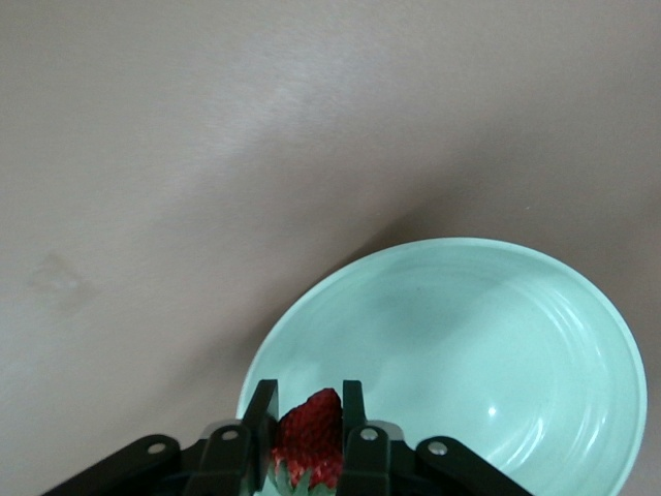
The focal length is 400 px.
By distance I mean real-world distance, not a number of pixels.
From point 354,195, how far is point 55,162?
137 millimetres

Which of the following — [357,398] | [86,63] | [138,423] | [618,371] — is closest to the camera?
[357,398]

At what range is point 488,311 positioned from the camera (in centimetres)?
19.9

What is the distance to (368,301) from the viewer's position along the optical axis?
0.19m

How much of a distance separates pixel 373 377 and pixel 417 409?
0.03 m

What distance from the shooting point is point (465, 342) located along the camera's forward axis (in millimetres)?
203

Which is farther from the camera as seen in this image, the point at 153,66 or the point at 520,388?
the point at 520,388

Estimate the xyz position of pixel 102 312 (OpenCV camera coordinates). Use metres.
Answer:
(-0.115, 0.030, 0.197)

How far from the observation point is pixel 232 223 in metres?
0.19

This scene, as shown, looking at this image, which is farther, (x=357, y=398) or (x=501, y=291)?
(x=501, y=291)

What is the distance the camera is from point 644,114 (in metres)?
0.18

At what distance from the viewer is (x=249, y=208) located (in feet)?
0.61

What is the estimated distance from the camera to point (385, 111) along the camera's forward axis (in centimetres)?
17.9

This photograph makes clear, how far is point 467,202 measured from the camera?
7.47 inches

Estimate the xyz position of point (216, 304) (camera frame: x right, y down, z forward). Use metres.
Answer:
(-0.058, 0.026, 0.198)

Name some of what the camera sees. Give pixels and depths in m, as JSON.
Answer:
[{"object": "mint-green plate", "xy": [485, 341], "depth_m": 0.203}]

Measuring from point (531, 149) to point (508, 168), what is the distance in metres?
0.01

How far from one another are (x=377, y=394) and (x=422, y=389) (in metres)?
0.02
